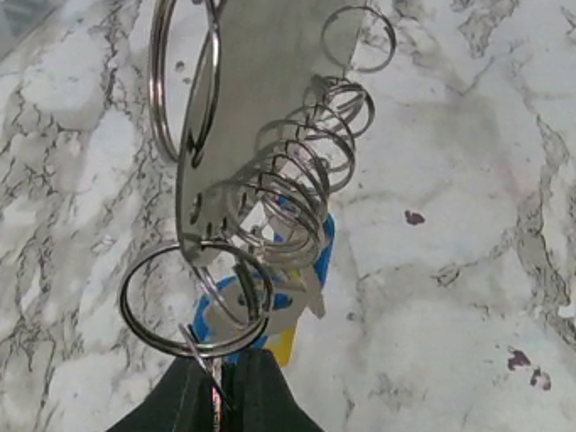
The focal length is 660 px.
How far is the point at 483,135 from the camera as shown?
0.34 meters

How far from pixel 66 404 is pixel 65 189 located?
0.362 ft

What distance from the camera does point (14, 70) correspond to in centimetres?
36.8

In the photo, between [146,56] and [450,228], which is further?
[146,56]

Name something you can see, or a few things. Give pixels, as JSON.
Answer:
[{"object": "thin silvery wire keyring", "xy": [130, 302]}]

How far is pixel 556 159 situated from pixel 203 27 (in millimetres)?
206

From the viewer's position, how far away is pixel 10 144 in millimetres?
333

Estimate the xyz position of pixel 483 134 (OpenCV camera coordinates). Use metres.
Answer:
(0.098, -0.040, 0.343)

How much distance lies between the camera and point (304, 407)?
25.1 centimetres

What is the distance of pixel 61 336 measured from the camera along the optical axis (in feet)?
0.88

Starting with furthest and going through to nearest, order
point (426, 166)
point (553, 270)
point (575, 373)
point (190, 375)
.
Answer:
1. point (426, 166)
2. point (553, 270)
3. point (575, 373)
4. point (190, 375)

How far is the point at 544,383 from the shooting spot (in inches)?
10.23

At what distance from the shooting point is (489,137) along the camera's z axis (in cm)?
34.2

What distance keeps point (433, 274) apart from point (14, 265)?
7.27 inches

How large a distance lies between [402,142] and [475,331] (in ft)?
0.35

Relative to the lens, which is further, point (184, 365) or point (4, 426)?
point (4, 426)

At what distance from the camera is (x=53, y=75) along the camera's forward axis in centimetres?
36.6

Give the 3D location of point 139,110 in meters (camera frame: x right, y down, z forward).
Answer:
(-0.078, -0.055, 0.349)
